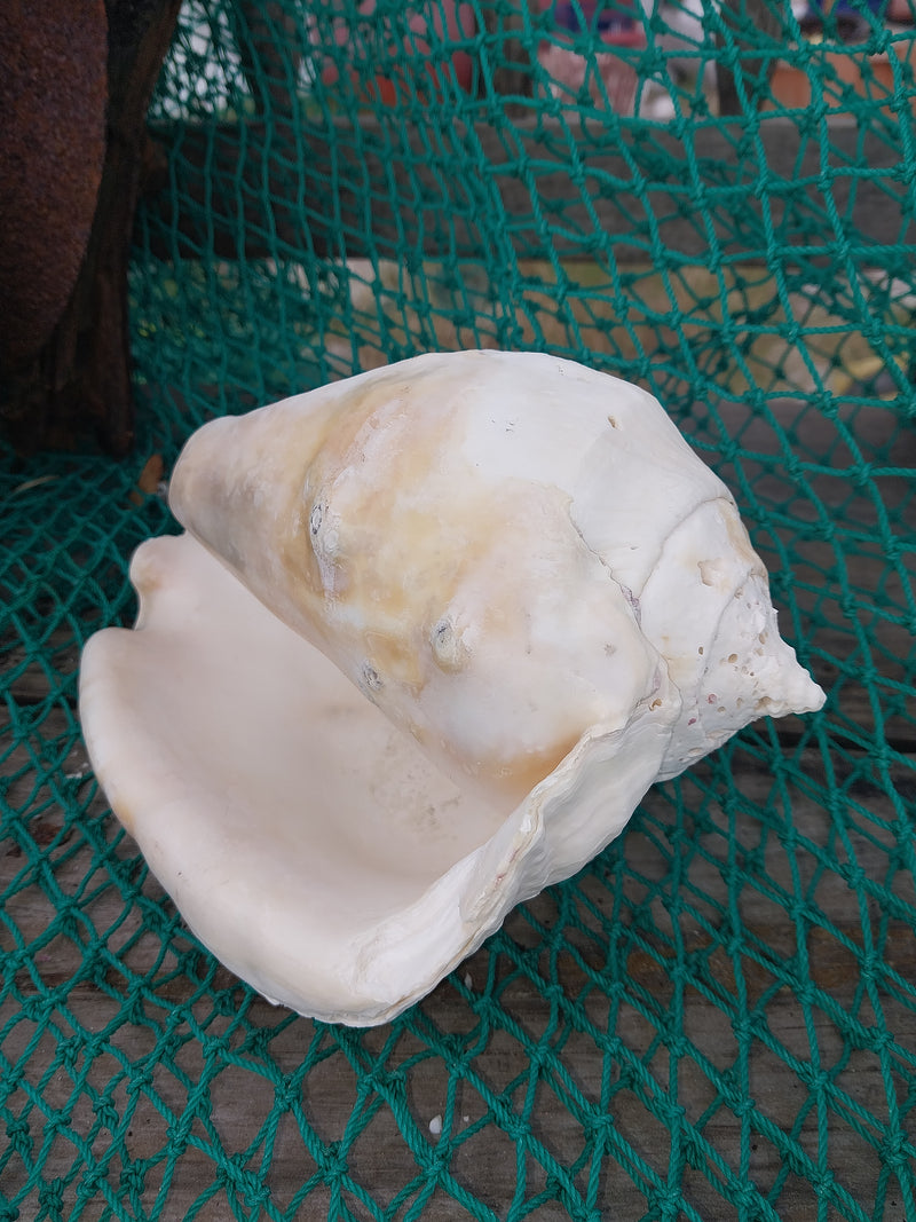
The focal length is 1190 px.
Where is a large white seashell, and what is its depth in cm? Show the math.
Location: (423, 663)
Edge pixels: (154, 872), (692, 456)
Size in the image = sqrt((692 - 154)**2 + (872 - 456)**2) = 680 px
Real size ~ 17.5 cm
Distance from the camera = focal length * real size / size in the image = 1190 * 17.5 / 680 = 30.6 cm
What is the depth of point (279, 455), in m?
0.337
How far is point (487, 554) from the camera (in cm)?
29.0
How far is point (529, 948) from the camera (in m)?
0.348
